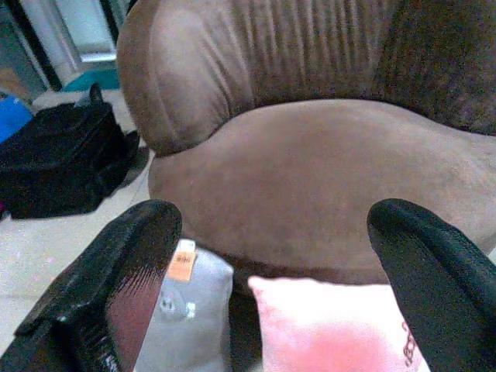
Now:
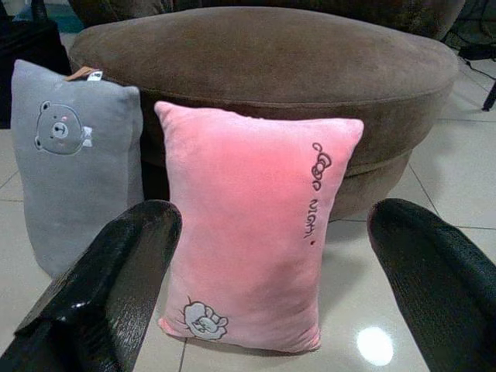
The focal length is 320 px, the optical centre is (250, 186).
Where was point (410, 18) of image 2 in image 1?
[470, 120]
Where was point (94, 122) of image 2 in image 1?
[196, 299]
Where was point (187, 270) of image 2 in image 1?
out of view
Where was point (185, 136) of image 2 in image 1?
[280, 316]
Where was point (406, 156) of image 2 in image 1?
hidden
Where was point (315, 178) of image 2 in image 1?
[406, 357]
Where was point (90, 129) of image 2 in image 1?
[193, 305]
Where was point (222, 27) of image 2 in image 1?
[294, 178]
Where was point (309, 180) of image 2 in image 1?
[401, 360]
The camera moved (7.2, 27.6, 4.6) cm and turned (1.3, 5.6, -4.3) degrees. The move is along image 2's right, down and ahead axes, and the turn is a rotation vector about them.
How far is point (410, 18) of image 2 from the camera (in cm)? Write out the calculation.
In image 1: (470, 120)
Lens distortion: small
With the camera's turn undone = (470, 120) rotated by (-1.3, -5.6, 4.3) degrees = (430, 146)
Shift in y = 146 - 18 = 128 px
Pixels from centre = 146 - 186 = -40 px
Depth = (focal length · move down - pixels from centre · move ahead) / shift = (320 · 27.6 - (-40) · 4.6) / 128 = (8832 - (-184)) / 128 = 9016 / 128 = 70.4 cm
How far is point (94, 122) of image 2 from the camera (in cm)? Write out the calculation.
In image 1: (196, 299)
Lens distortion: small
With the camera's turn undone = (196, 299) rotated by (-1.3, -5.6, 4.3) degrees = (154, 304)
Shift in y = 304 - 122 = 182 px
Pixels from centre = 304 - 186 = 118 px
Depth = (focal length · move down - pixels from centre · move ahead) / shift = (320 · 27.6 - 118 · 4.6) / 182 = (8832 - 542.8) / 182 = 8289.2 / 182 = 45.5 cm
